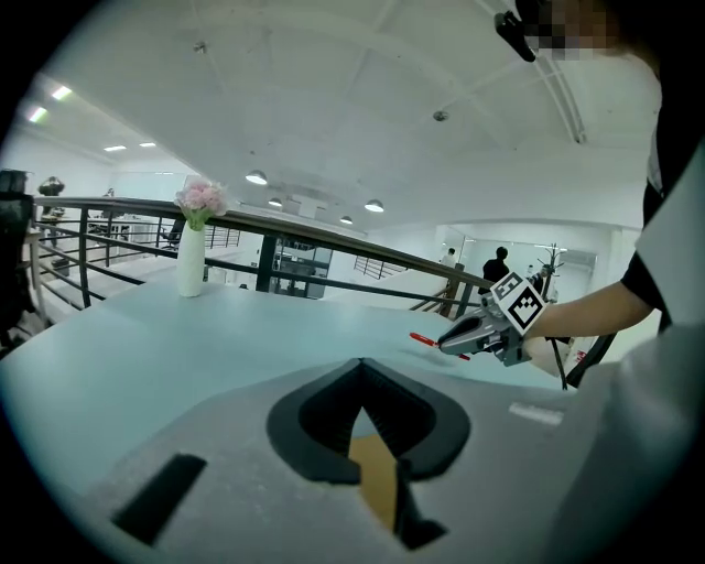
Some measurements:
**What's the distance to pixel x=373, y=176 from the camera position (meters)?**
4.399 meters

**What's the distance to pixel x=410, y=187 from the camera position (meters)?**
4.467 meters

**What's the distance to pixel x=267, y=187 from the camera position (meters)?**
5.164 meters

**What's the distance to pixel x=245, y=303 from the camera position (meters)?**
0.423 meters

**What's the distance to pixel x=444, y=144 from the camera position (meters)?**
2.665 meters

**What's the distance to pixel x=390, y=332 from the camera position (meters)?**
0.490 meters

